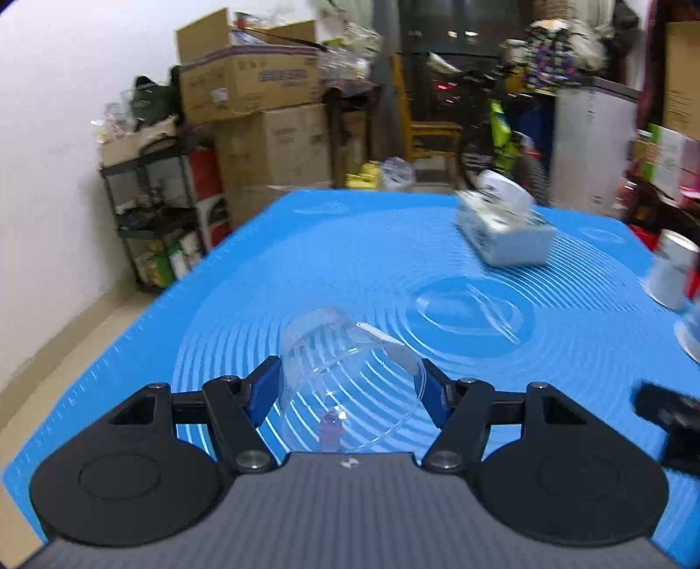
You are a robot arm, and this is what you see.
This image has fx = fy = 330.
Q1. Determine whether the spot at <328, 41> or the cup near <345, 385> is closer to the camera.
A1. cup near <345, 385>

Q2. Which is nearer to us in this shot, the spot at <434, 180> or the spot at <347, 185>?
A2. spot at <347, 185>

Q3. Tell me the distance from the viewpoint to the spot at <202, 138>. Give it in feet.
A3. 3.4

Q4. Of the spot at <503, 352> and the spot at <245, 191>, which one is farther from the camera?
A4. spot at <245, 191>

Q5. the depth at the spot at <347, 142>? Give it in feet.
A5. 5.0

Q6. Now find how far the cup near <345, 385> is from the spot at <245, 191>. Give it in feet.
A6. 3.3

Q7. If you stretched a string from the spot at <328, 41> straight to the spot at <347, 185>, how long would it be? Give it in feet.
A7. 3.3

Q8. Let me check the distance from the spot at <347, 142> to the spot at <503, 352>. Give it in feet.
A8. 4.9

